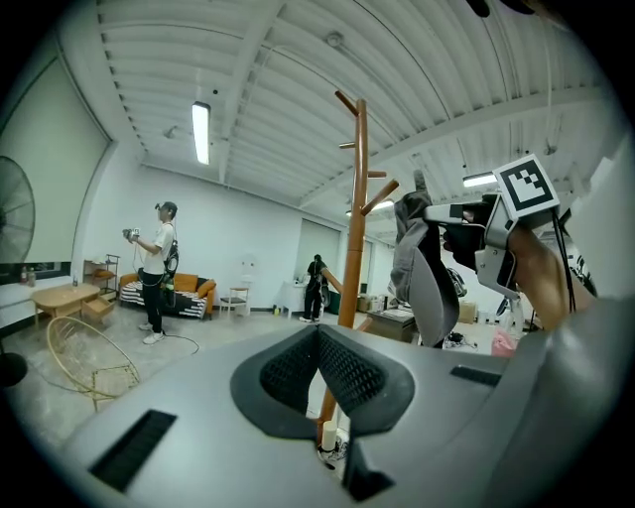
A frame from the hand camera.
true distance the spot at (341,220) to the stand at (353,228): 5.88 meters
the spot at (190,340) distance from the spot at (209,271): 2.19 meters
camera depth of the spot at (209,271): 3.67 meters
